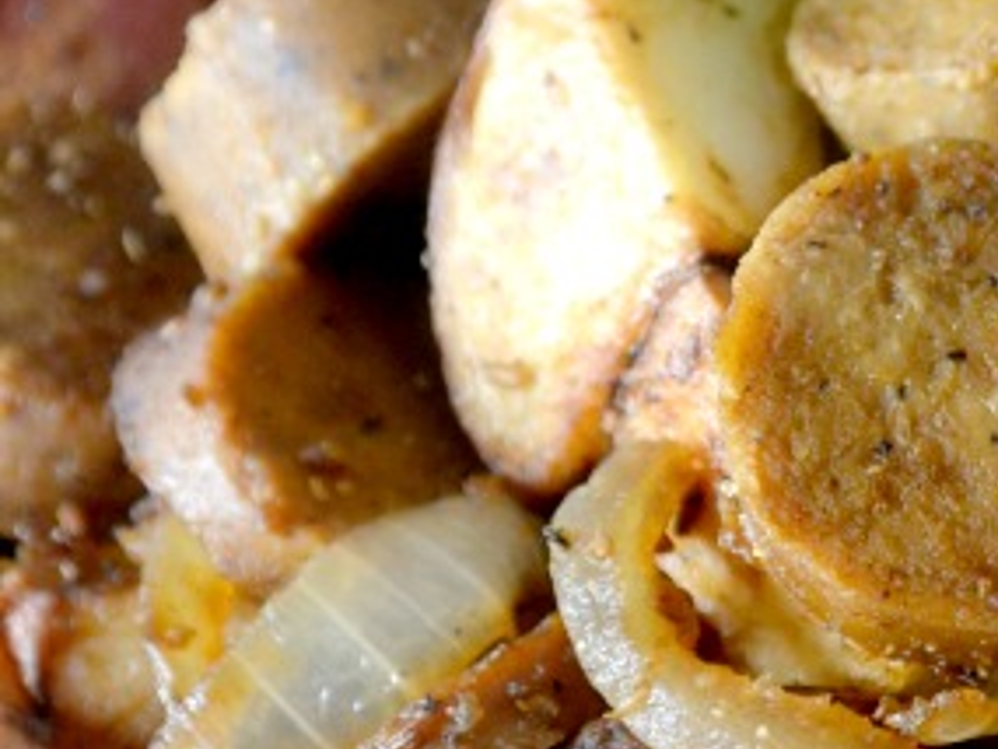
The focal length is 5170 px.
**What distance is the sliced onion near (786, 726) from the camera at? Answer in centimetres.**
The distance from the camera to the sliced onion near (786, 726) is 33.2 cm.

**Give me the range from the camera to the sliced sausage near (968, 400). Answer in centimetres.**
The camera sees the sliced sausage near (968, 400) at a depth of 33.6 cm.

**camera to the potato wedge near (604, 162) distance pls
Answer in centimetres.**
The potato wedge near (604, 162) has a depth from the camera of 35.1 cm.

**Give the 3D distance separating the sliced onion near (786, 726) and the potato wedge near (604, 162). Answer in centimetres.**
Straight-line distance, the sliced onion near (786, 726) to the potato wedge near (604, 162): 4.2 cm.

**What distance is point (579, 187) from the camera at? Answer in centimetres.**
Looking through the camera, point (579, 187) is about 35.2 cm away.

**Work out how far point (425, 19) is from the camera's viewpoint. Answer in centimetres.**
The estimated depth of point (425, 19) from the camera is 36.9 cm.

